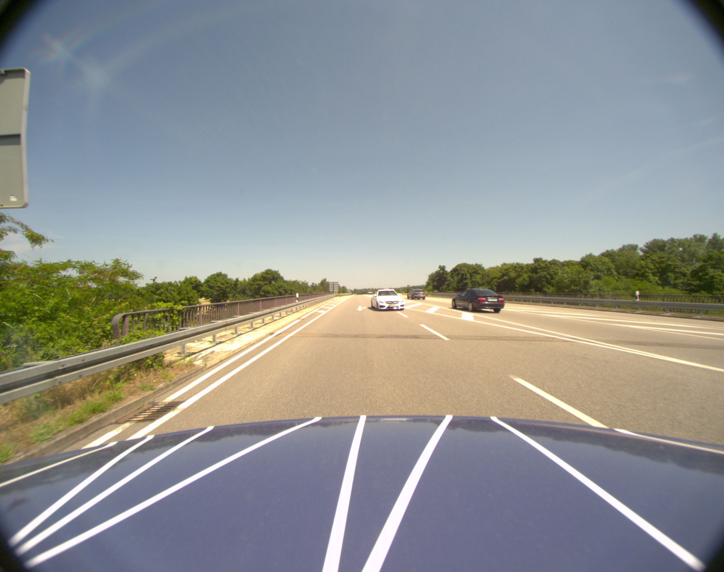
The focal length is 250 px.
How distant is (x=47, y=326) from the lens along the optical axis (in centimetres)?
710

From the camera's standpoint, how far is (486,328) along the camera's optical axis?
9.71m

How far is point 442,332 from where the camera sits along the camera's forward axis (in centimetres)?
919

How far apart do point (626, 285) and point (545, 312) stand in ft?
159

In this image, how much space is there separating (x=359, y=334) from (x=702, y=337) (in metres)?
11.2

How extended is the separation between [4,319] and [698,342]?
1764cm

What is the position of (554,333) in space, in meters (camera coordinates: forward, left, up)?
(8.66, -6.49, -1.50)

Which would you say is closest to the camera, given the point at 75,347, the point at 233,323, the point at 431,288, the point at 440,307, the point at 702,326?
the point at 75,347

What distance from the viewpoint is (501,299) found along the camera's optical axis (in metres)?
12.7

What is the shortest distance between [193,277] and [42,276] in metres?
63.1

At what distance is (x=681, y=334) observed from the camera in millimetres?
8808

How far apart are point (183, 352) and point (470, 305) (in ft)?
46.3

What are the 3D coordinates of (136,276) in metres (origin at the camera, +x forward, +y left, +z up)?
(10.23, 9.13, 0.52)

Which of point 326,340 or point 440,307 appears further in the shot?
point 440,307

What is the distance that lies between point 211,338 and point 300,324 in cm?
613

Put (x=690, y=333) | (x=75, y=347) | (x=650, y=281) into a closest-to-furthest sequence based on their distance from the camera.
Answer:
1. (x=75, y=347)
2. (x=690, y=333)
3. (x=650, y=281)

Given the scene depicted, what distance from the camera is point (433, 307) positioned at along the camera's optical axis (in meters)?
20.5

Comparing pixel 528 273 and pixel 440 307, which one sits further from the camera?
pixel 528 273

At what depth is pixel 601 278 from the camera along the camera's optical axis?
165 feet

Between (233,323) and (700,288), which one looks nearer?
(233,323)

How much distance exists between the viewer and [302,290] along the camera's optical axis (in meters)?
66.1

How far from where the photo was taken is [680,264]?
2103 inches

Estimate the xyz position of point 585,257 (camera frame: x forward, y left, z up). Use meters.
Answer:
(63.62, -55.48, 7.80)
